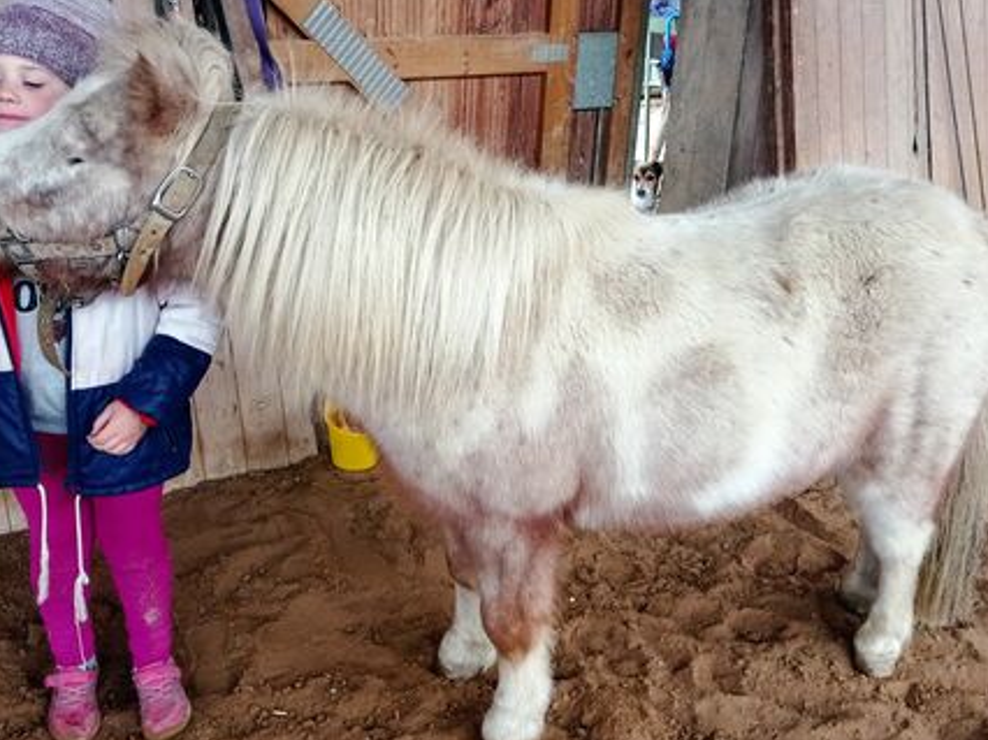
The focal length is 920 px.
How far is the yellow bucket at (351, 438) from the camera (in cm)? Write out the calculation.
Opposite edges: (331, 405), (344, 472)
True span ≈ 24.1 cm
Span in the image = √((344 − 331)² + (472 − 405)²) = 68 px
Depth = focal length × true span ÷ span in the image = 920 × 24.1 ÷ 68 = 326.1 cm
